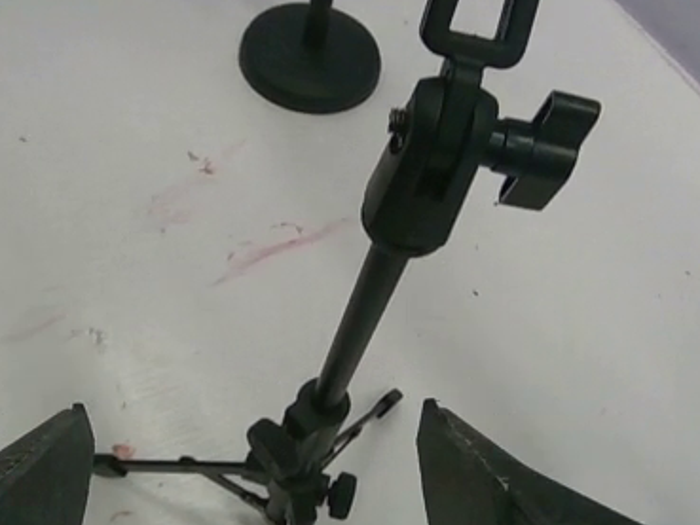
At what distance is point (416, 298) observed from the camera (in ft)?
1.613

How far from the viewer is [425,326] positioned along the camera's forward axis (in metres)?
0.481

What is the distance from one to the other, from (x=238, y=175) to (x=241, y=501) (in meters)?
0.230

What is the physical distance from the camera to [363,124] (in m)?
0.571

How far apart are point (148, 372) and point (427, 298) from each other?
0.186 metres

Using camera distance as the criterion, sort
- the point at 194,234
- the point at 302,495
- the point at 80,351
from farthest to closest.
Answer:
1. the point at 194,234
2. the point at 80,351
3. the point at 302,495

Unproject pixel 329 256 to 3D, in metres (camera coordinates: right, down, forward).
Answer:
(-0.015, -0.003, 0.497)

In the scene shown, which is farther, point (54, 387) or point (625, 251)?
point (625, 251)

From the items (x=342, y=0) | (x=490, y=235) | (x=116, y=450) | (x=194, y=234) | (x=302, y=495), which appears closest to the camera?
(x=302, y=495)

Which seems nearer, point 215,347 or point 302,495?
point 302,495

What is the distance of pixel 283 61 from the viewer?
57.2 centimetres

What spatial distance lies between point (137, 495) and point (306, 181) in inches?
9.74

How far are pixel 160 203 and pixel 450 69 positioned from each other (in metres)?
0.379

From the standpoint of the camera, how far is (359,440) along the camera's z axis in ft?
1.403

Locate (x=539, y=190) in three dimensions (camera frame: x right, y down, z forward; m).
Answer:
(0.038, -0.014, 0.156)

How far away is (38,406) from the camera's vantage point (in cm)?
40.0

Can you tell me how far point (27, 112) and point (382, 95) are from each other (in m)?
0.263

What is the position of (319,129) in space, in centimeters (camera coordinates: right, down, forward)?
(-2.3, -9.7, 55.9)

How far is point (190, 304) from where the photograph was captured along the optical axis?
45.6cm

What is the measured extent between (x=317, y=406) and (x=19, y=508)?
162 millimetres

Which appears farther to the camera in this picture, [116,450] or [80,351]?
[80,351]

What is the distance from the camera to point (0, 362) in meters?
0.409

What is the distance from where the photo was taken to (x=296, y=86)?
1.845 ft
